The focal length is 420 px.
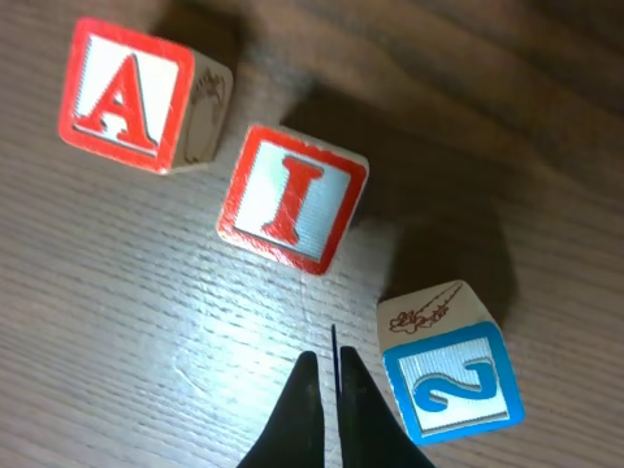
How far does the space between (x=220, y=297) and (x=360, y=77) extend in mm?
82

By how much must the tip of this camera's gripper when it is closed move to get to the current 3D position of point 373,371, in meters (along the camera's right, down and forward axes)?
(0.019, 0.011, 0.044)

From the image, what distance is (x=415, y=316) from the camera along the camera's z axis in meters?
0.114

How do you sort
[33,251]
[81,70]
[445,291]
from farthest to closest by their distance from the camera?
[33,251]
[445,291]
[81,70]

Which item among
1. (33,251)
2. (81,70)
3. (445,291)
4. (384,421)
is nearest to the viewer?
(384,421)

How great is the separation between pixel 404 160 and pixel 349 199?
35mm

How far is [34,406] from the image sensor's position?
0.518ft

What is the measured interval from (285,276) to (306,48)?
0.069 m

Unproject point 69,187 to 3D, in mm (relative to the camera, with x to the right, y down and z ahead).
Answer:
(-79, -15, 138)

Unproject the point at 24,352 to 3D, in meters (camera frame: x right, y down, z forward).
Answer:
(-0.105, 0.043, 0.153)

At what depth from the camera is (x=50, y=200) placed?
0.458ft

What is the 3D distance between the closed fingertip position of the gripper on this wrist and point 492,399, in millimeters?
44

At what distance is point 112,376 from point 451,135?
0.140m

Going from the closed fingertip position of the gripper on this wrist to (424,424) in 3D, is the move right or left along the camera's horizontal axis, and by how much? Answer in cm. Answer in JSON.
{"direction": "right", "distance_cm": 2.8}

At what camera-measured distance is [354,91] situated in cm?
12.2

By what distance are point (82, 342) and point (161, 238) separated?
1.98 inches

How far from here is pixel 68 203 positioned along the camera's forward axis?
0.139 m

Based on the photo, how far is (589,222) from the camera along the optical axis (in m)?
0.121

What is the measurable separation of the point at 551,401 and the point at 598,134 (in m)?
0.084

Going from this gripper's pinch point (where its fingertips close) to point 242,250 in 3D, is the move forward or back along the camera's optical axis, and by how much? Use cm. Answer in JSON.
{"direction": "forward", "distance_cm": 4.1}

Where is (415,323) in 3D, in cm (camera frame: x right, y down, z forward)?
(2.7, 2.4, 11.1)

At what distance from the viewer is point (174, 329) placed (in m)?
0.144

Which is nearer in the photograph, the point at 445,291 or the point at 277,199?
the point at 277,199

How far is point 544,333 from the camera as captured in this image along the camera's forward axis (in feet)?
0.425

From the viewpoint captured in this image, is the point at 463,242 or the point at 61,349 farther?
the point at 61,349

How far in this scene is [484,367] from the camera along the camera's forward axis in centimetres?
10.0
